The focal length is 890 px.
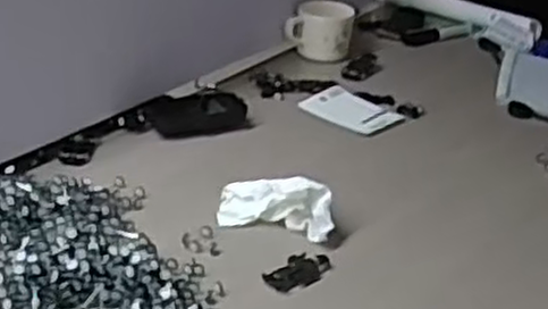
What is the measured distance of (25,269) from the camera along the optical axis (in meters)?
0.667

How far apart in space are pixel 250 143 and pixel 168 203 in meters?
0.168

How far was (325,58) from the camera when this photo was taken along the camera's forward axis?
3.821ft

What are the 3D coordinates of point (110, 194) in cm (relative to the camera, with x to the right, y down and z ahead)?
(-15.2, 3.8, 81.8)

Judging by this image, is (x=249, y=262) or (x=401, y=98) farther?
(x=401, y=98)

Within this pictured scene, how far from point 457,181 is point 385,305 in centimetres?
24.4

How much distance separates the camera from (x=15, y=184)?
77.2cm

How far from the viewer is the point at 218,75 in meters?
1.089

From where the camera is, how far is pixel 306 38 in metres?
1.167

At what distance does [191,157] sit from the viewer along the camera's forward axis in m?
0.917

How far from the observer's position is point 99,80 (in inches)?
56.92

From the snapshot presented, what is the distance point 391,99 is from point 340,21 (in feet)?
0.483

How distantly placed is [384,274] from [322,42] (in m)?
0.480

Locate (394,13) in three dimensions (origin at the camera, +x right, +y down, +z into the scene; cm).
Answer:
(17.6, -20.7, 132.6)

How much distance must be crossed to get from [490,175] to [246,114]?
0.884 ft

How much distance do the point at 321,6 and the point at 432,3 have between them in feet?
0.892

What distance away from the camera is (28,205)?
0.766 meters

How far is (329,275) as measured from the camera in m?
0.745

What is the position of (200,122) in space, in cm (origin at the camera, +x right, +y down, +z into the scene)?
(-8.2, -3.5, 98.0)
